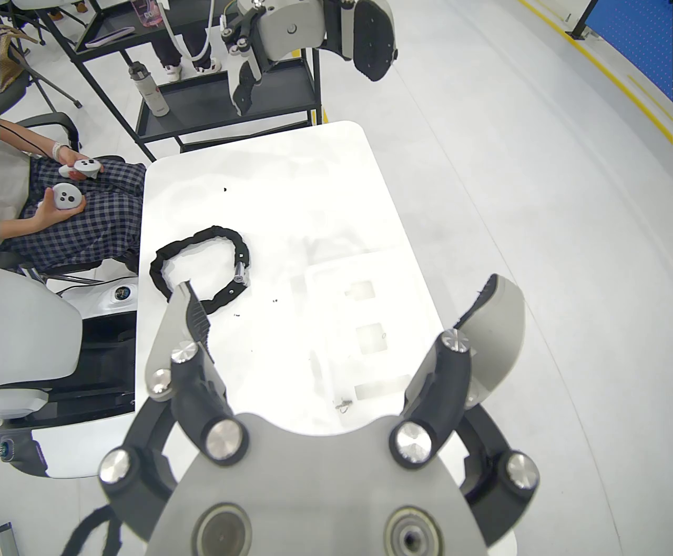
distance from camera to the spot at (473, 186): 125.6 cm.
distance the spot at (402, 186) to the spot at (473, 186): 36.9 cm.
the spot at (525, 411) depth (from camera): 89.5 cm.
